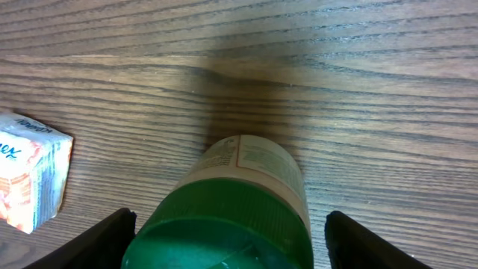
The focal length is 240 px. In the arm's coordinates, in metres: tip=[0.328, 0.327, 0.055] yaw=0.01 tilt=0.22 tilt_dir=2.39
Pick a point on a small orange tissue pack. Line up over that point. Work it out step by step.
Small orange tissue pack: at (35, 146)
Where the gripper would land: (252, 162)
Error right in the picture ≈ -0.135 m
Error up in the picture ≈ 0.009 m
Picture right, in the arm's axes = (cos(yaw), sin(yaw)) = (cos(0.01), sin(0.01)) = (1.000, 0.010)
Picture up, in the arm's axes = (-sin(yaw), cos(yaw)) = (-0.010, 1.000)
Move = error right * picture right + error up * picture up = -0.135 * (1.000, 0.010) + 0.009 * (-0.010, 1.000) = (-0.135, 0.008) m
Goal = tip + move = (0.328, 0.327) + (-0.135, 0.008) = (0.193, 0.335) m
Length of the move = sqrt((-0.135)^2 + 0.008^2) = 0.135 m
Lined up already (within 0.02 m)? 0.135 >= 0.02, so no
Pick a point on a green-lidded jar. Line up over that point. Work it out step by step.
Green-lidded jar: at (229, 223)
Where the gripper would land: (252, 162)
Error right in the picture ≈ 0.002 m
Error up in the picture ≈ 0.017 m (measured parallel to the ground, though from here the point appears below the landing spot)
Picture right, in the arm's axes = (cos(yaw), sin(yaw)) = (cos(0.01), sin(0.01)) = (1.000, 0.010)
Picture up, in the arm's axes = (-sin(yaw), cos(yaw)) = (-0.010, 1.000)
Move = error right * picture right + error up * picture up = 0.002 * (1.000, 0.010) + 0.017 * (-0.010, 1.000) = (0.002, 0.017) m
Goal = tip + move = (0.328, 0.327) + (0.002, 0.017) = (0.330, 0.344) m
Length of the move = sqrt(0.002^2 + 0.017^2) = 0.017 m
Lined up already (within 0.02 m)? 0.017 < 0.02, so yes
